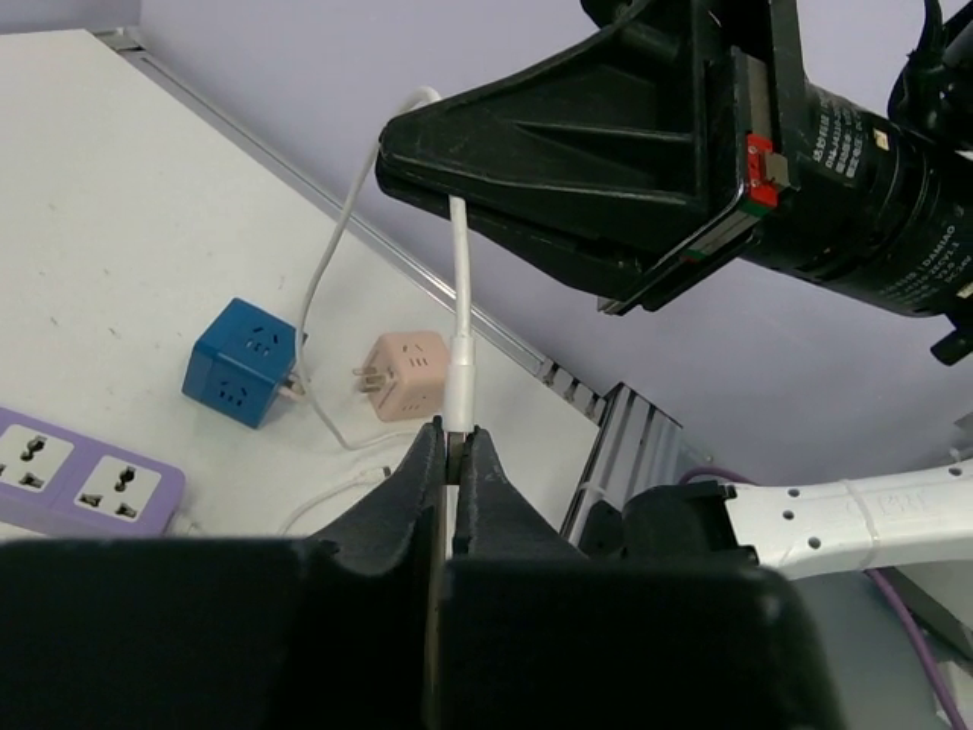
Width of the blue plug at (240, 361) please. Answer in millimeters. Leave out the unit.

62

depth check: the purple power strip at (69, 485) vs the blue plug at (240, 361), which is farther

blue plug

